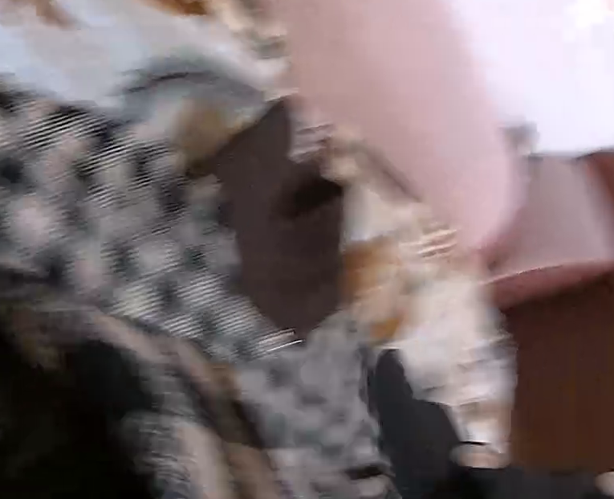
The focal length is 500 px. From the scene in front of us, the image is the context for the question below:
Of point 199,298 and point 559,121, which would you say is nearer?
point 199,298

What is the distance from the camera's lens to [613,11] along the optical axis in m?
0.749

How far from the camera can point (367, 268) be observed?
1.674 ft

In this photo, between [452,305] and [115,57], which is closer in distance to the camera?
[115,57]

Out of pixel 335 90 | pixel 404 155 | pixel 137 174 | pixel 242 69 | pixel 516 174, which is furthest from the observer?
pixel 516 174

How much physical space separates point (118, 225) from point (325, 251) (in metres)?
0.184

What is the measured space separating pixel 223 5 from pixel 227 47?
0.042m

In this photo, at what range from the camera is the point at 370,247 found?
534 millimetres

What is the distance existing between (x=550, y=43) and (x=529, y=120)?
19.7 cm

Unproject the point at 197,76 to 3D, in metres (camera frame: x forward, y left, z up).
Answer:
(0.345, 0.080, 0.128)

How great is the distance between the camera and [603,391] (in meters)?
0.814

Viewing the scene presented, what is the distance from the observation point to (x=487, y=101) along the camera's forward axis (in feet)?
2.278

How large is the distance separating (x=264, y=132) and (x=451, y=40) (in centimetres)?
40.5

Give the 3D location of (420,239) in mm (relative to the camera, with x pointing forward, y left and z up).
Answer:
(688, -161, 13)

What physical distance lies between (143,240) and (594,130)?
1.123m

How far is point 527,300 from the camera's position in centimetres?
97.0

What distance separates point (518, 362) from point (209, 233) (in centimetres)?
86.5

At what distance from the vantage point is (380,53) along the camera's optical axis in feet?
1.736

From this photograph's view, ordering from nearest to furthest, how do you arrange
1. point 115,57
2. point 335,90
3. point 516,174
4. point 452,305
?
point 115,57
point 335,90
point 452,305
point 516,174

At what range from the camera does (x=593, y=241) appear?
910 millimetres

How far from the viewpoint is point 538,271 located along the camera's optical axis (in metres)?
0.897

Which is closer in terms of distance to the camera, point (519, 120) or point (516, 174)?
point (516, 174)

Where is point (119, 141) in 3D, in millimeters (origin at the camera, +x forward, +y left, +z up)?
(221, 90, 51)
